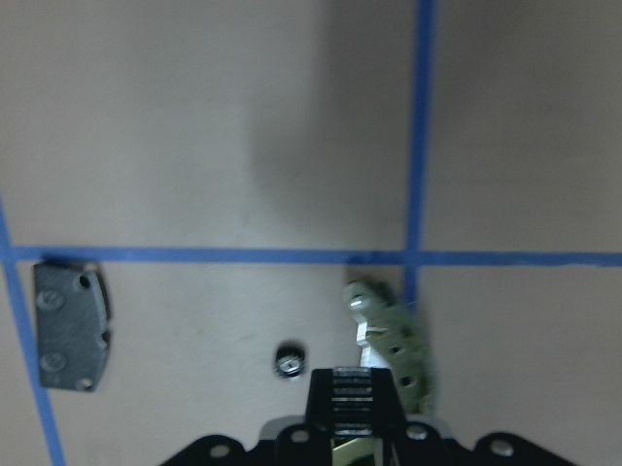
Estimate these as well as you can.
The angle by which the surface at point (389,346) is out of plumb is 72 degrees.
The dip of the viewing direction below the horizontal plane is 68 degrees.
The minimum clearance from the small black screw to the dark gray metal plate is 3.9 inches.
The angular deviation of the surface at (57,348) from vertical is 84 degrees.
